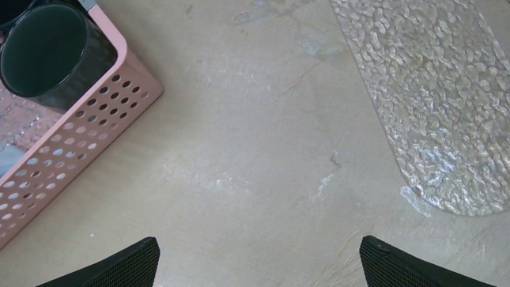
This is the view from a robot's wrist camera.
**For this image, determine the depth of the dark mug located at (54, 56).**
About 31.5 centimeters

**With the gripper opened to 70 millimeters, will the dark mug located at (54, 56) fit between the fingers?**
No

